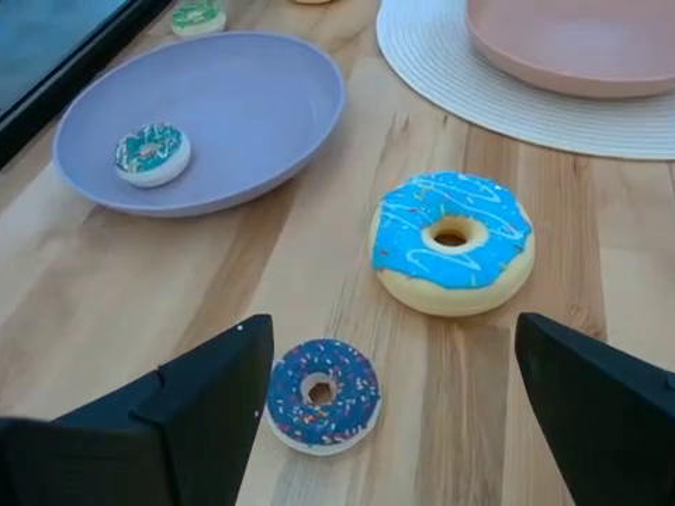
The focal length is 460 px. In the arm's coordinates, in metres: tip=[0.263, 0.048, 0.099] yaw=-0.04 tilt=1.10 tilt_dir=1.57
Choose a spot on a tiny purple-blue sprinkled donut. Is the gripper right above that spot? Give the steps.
Tiny purple-blue sprinkled donut: at (319, 394)
Spot straight below the gripper: (402, 471)
Error right in the image ≈ -0.033 m
Error up in the image ≈ 0.029 m
Image right, in the arm's axes = (cos(yaw), sin(yaw)) = (cos(-0.04), sin(-0.04)) = (0.999, -0.040)
Image up, in the arm's axes = (-sin(yaw), cos(yaw)) = (0.040, 0.999)
Move = error right · image right + error up · image up = -0.033 · (0.999, -0.040) + 0.029 · (0.040, 0.999) = (-0.032, 0.030) m
New position = tip + move = (0.263, 0.048) + (-0.032, 0.030) = (0.231, 0.078) m
Distance to move = √((-0.032)² + 0.030²) = 0.044 m
Lined up (within 0.02 m)? 0.044 ≥ 0.02, so no
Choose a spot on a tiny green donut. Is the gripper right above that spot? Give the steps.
Tiny green donut: at (152, 152)
Spot straight below the gripper: (402, 471)
Error right in the image ≈ -0.142 m
Error up in the image ≈ 0.178 m
Image right, in the arm's axes = (cos(yaw), sin(yaw)) = (cos(-0.04), sin(-0.04)) = (0.999, -0.040)
Image up, in the arm's axes = (-sin(yaw), cos(yaw)) = (0.040, 0.999)
Move = error right · image right + error up · image up = -0.142 · (0.999, -0.040) + 0.178 · (0.040, 0.999) = (-0.135, 0.184) m
New position = tip + move = (0.263, 0.048) + (-0.135, 0.184) = (0.128, 0.232) m
Distance to move = √((-0.135)² + 0.184²) = 0.228 m
Lined up (within 0.02 m)? 0.228 ≥ 0.02, so no
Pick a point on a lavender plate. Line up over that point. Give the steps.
Lavender plate: at (198, 120)
Spot straight below the gripper: (402, 471)
Error right in the image ≈ -0.127 m
Error up in the image ≈ 0.228 m
Image right, in the arm's axes = (cos(yaw), sin(yaw)) = (cos(-0.04), sin(-0.04)) = (0.999, -0.040)
Image up, in the arm's axes = (-sin(yaw), cos(yaw)) = (0.040, 0.999)
Move = error right · image right + error up · image up = -0.127 · (0.999, -0.040) + 0.228 · (0.040, 0.999) = (-0.118, 0.233) m
New position = tip + move = (0.263, 0.048) + (-0.118, 0.233) = (0.145, 0.281) m
Distance to move = √((-0.118)² + 0.233²) = 0.261 m
Lined up to begin with (within 0.02 m)? 0.261 ≥ 0.02, so no
